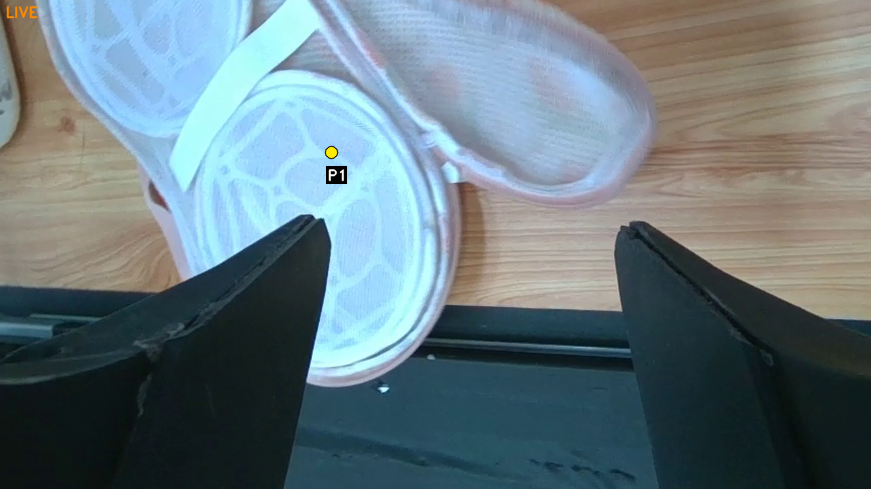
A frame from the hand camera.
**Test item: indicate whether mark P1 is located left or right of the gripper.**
Pretty sure it's left.

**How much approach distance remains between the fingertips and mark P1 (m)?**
0.126 m forward.

